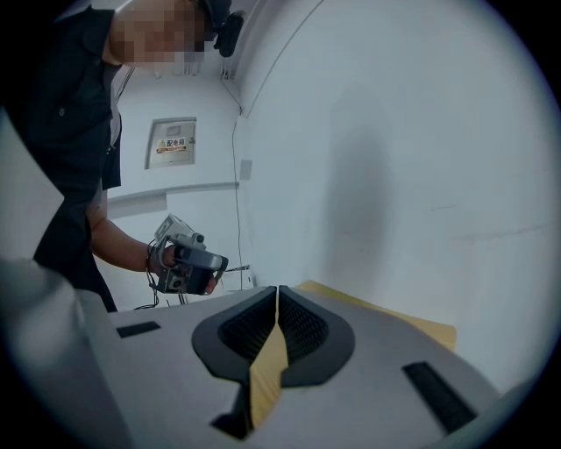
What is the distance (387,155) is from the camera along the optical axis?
0.27 metres

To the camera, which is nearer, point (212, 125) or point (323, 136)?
point (323, 136)

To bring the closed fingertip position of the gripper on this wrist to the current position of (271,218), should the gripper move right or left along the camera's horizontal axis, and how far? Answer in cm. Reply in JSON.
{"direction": "left", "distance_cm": 6.3}

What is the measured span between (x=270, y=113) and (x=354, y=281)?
102.1 cm

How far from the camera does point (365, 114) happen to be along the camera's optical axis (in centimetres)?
28.3

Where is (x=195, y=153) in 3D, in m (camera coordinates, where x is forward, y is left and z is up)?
(0.986, 0.768, 0.620)

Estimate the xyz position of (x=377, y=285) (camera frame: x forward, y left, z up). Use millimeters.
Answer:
(340, -300, -196)

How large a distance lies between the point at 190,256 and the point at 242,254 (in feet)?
3.41

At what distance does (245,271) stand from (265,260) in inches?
9.22

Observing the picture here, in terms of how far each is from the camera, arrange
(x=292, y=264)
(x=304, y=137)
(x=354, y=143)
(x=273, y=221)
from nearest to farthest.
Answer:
(x=354, y=143) < (x=304, y=137) < (x=292, y=264) < (x=273, y=221)

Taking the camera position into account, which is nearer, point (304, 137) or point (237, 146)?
point (304, 137)

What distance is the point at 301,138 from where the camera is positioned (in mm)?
531

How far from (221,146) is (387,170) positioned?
51.21 inches

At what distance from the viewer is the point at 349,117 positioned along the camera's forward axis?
32.9 centimetres

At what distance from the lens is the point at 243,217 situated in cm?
120.2

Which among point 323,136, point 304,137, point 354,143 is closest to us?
point 354,143

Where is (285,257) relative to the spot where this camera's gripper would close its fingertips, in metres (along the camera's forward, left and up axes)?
(0.699, -0.030, -0.161)

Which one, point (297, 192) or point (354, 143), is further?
point (297, 192)

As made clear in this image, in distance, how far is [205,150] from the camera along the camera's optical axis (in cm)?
102.2

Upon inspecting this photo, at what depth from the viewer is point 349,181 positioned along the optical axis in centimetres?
38.8

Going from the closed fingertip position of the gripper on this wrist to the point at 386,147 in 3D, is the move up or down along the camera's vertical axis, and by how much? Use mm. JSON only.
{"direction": "up", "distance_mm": 251}

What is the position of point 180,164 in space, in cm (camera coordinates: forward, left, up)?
(94.5, 89.6, 51.8)

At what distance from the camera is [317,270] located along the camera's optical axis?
0.58m

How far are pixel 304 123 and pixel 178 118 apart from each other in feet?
4.32

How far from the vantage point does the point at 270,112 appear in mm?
712

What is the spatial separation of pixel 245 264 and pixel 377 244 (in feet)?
3.65

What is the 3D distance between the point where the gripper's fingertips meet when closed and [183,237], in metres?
0.24
